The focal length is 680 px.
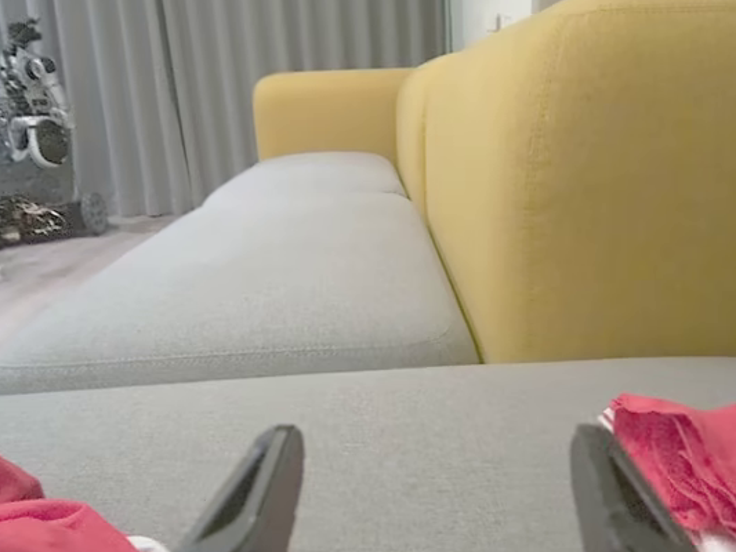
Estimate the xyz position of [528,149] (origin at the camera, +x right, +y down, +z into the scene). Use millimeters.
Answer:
(152, -118, 660)

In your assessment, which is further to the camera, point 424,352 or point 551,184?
point 424,352

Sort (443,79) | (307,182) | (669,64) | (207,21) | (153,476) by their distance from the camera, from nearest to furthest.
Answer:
(153,476) → (669,64) → (443,79) → (307,182) → (207,21)

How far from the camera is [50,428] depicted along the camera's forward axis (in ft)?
1.56

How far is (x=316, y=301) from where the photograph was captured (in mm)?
828

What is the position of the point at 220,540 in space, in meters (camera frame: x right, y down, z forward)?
(-0.018, 0.032, 0.080)

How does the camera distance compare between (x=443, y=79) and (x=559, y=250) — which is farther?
(x=443, y=79)

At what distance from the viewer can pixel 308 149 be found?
3034mm

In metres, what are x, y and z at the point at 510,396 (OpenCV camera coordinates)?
(0.103, 0.086, 0.479)

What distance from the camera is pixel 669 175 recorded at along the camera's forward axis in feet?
2.09

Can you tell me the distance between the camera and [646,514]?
0.09 m

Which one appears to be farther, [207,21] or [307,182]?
[207,21]

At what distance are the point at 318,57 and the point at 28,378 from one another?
3.31 meters

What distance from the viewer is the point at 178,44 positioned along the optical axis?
3803 mm

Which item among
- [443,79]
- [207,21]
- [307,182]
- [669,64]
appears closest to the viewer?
[669,64]

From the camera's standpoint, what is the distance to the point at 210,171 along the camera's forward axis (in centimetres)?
395.5

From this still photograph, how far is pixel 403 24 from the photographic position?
377.5cm

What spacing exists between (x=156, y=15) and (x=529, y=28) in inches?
134.61

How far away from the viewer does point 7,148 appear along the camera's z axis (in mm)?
3518

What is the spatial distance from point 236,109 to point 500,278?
3374 mm

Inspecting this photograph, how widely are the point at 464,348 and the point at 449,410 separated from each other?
13.13 inches

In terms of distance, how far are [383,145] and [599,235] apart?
93.29 inches

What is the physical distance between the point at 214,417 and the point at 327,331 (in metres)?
0.31
